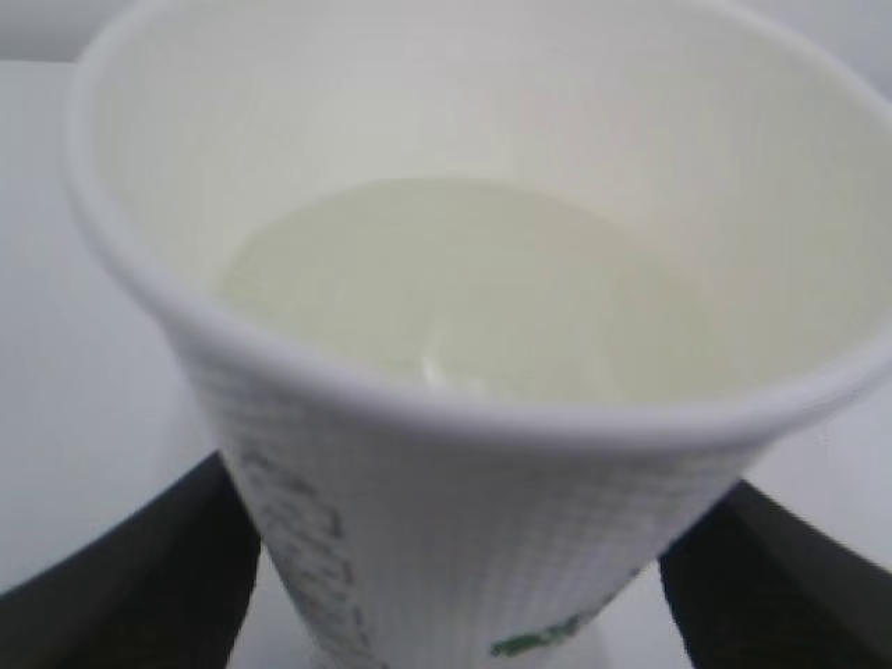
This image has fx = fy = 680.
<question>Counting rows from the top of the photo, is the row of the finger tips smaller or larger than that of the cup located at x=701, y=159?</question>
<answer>larger</answer>
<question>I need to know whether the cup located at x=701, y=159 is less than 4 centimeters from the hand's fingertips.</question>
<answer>no</answer>
